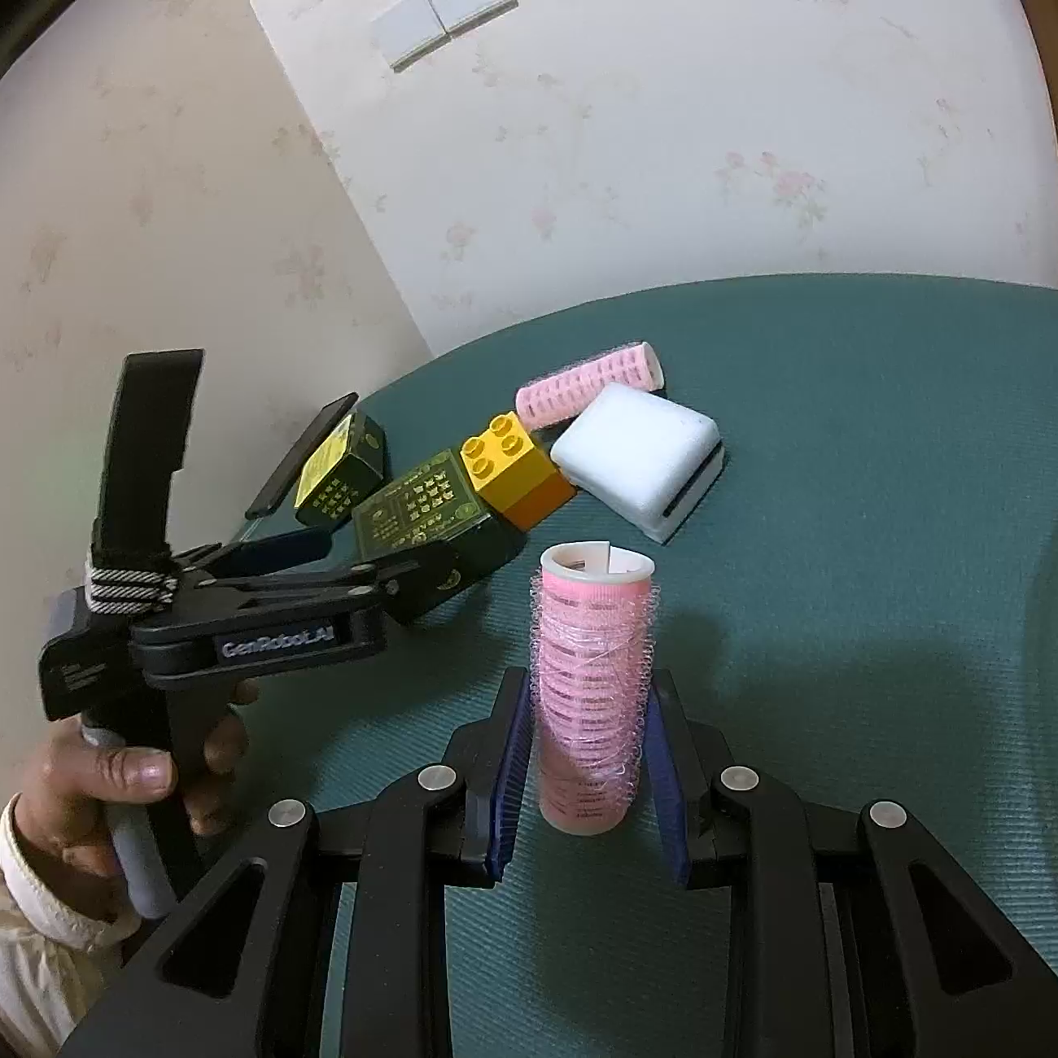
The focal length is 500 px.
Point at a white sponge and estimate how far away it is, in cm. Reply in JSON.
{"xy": [636, 461], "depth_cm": 17.9}
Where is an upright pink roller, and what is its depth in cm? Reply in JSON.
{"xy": [593, 692], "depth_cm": 9.7}
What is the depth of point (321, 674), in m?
0.224
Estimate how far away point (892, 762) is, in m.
0.111
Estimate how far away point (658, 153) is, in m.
0.371
